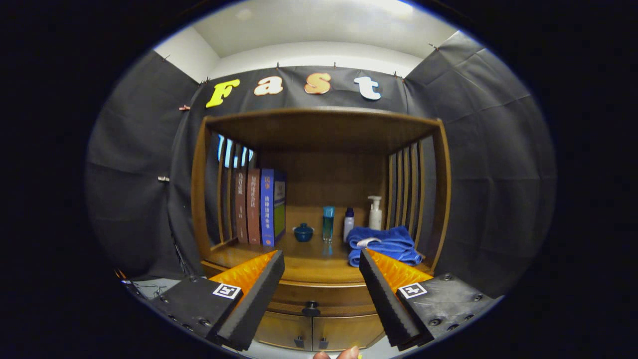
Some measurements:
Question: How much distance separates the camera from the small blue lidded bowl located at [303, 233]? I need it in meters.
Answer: 0.500

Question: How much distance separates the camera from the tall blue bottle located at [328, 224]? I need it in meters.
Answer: 0.521

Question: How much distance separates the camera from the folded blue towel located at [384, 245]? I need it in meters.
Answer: 0.339

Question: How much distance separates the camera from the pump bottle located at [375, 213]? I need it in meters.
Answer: 0.526

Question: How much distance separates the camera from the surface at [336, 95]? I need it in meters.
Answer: 0.991

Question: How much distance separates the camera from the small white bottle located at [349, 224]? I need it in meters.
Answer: 0.511

